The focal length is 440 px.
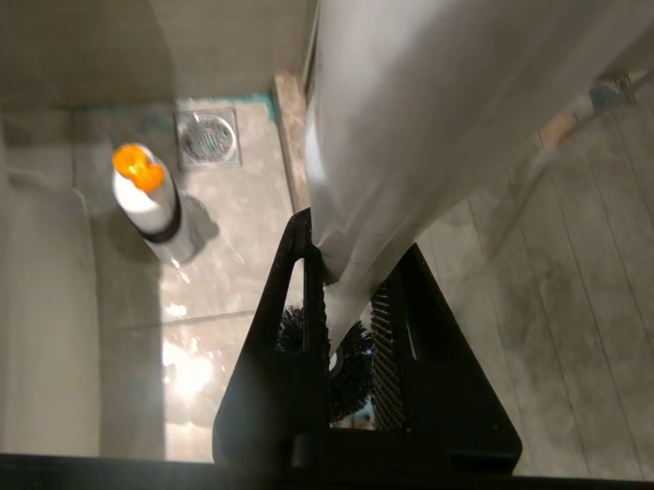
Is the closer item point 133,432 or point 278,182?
point 133,432

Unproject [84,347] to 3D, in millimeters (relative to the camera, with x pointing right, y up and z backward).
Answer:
(-322, -136, -558)

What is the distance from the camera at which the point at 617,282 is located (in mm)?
739

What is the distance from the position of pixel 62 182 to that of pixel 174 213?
27.0 centimetres

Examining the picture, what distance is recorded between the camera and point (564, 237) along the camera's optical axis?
74.6 cm

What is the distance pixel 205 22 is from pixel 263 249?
322mm

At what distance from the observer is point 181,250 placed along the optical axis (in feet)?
1.979

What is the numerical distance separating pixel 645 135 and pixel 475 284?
1.519 feet

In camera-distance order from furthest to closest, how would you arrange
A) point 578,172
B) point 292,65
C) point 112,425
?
point 578,172, point 292,65, point 112,425

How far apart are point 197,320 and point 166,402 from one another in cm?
12.0

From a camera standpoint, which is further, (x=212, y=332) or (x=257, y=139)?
(x=257, y=139)

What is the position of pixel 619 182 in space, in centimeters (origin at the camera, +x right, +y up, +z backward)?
(51.3, 11.1, -79.4)

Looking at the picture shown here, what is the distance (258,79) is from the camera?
0.670m

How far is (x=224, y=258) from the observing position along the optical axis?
0.661 meters

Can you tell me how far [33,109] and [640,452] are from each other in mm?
1056

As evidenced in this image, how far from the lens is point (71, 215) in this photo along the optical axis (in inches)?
23.42

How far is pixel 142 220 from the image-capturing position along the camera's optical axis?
1.514ft

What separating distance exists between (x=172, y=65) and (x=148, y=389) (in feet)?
1.500

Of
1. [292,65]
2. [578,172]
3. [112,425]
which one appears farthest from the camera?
[578,172]

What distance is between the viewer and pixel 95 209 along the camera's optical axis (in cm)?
64.2

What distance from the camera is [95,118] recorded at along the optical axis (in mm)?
671

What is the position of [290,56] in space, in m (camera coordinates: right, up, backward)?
(-0.054, 0.272, -0.631)
